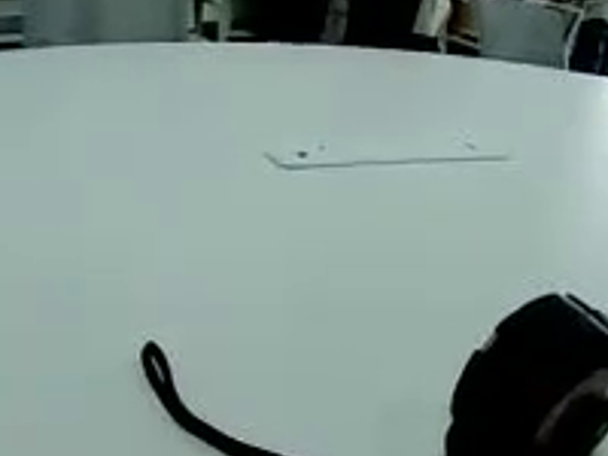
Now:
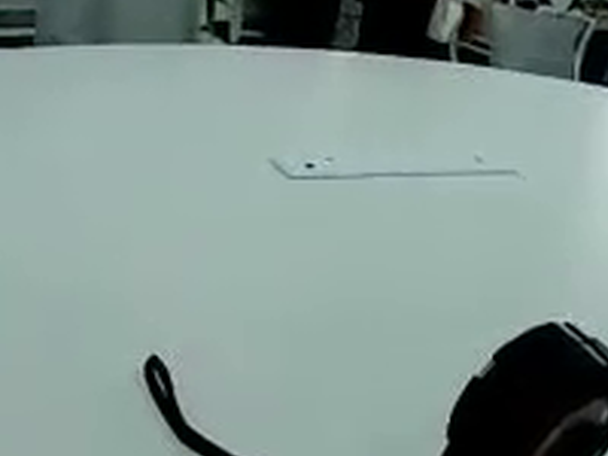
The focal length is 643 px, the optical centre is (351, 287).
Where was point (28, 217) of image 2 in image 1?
[20, 213]
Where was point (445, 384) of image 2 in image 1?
[448, 361]
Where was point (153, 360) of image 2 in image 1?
[150, 346]
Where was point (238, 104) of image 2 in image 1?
[228, 99]
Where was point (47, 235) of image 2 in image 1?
[39, 230]
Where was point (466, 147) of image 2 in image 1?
[458, 135]
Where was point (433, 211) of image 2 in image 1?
[426, 197]
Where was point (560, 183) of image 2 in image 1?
[553, 168]
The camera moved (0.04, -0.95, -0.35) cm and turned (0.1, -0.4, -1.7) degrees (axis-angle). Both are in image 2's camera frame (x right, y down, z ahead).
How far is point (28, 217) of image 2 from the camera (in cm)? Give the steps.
Match in image 1: (20, 213)
Lens distortion: too large to triangulate
Estimated depth: about 44.6 cm
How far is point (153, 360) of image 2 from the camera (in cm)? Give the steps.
Match in image 1: (150, 346)
Lens distortion: too large to triangulate
Estimated depth: about 32.5 cm
